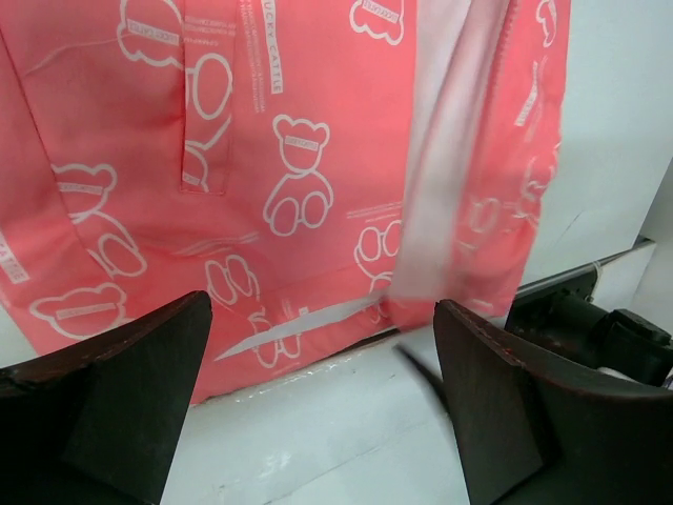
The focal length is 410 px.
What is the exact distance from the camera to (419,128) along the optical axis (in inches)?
11.18

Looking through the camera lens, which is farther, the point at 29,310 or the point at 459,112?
the point at 459,112

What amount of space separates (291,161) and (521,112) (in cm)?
20.1

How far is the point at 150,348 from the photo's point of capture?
10.5 cm

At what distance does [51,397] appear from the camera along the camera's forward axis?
0.225 feet

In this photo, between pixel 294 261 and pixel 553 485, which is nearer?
pixel 553 485

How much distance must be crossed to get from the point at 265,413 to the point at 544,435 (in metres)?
0.27

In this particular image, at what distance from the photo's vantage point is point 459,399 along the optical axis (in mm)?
118

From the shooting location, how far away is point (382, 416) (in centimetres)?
40.8

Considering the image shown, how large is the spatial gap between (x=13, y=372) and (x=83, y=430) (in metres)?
0.02

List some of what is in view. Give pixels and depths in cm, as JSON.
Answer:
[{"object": "jacket", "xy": [294, 126], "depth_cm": 20.0}]

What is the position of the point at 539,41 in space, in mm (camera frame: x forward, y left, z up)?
(292, -145, 153)

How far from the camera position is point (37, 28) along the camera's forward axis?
0.458 ft

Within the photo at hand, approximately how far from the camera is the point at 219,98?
175 millimetres

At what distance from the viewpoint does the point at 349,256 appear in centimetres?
25.9

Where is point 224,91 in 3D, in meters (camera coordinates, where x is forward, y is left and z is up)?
(0.175, 0.048, 0.070)

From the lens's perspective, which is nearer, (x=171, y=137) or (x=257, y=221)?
(x=171, y=137)

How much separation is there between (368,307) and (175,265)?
16.6cm
